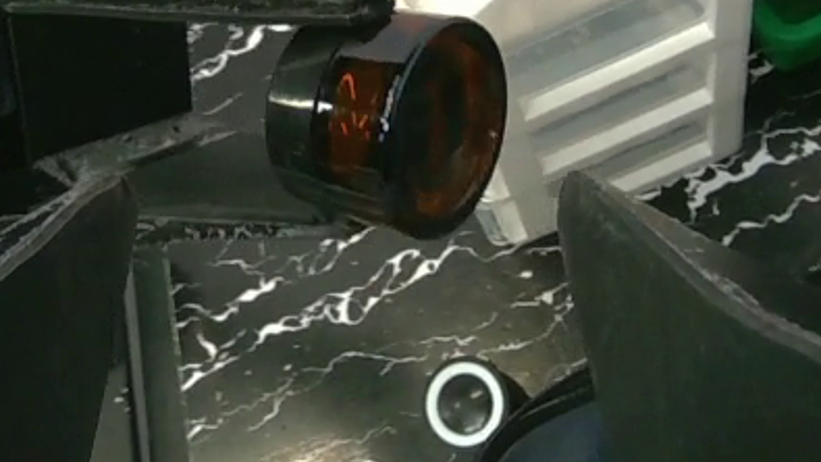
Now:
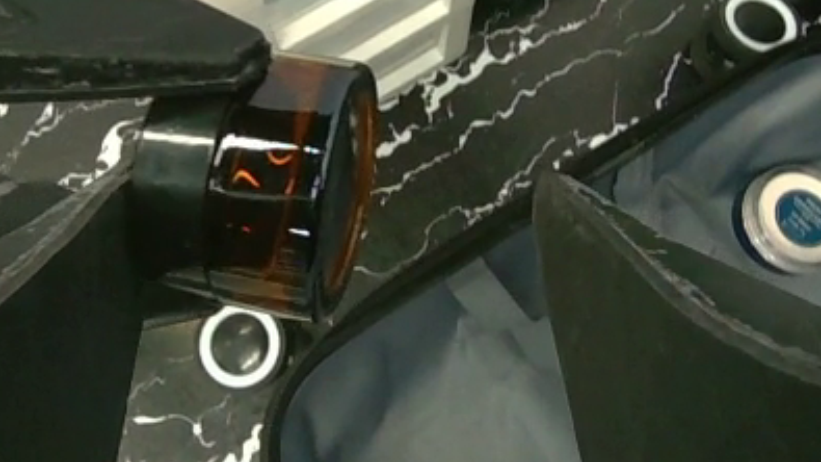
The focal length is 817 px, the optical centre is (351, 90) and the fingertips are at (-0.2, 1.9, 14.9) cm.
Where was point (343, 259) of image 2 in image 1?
[456, 201]
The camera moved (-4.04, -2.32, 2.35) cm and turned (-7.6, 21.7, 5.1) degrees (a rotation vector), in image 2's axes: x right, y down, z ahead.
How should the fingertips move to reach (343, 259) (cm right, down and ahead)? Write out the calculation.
In image 1: (456, 201)
Lens distortion: small
With the camera's turn undone = (456, 201) rotated by (7.6, -21.7, -5.1) degrees = (147, 96)
Disparity in x = 147 - 343 = -196 px
Pixels from centre = 147 - 351 = -204 px
Depth = (focal length · move right - pixels from centre · move ahead) / disparity = (817 · (-4.04) - (-204) · 2.35) / (-196) = (-3300.68 - (-479.4)) / (-196) = -2821.28 / (-196) = 14.4 cm
Right of the camera = (x - centre x) · depth / focal length = (343 - 351) · 14.4 / 817 = -0.1 cm
Down from the camera = (y - centre y) · depth / focal length = (259 - 90) · 14.4 / 817 = 3.0 cm
Offset = (right, down, depth) - fingertips = (-0.1, 3.0, 14.4) - (-0.2, 1.9, 14.9) = (0.1, 1.1, -0.5) cm
Would the fingertips close on that exact spot? yes
